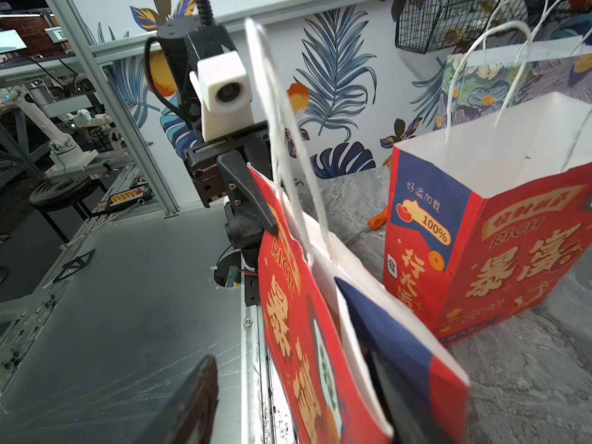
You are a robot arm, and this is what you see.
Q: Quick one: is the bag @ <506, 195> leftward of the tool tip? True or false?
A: false
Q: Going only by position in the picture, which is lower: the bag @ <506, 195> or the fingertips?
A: The fingertips are lower in the picture.
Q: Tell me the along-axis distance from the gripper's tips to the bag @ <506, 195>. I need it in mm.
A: I'd say 131 millimeters.
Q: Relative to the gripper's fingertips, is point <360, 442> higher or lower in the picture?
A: In the picture, point <360, 442> appears lower than the gripper's fingertips.
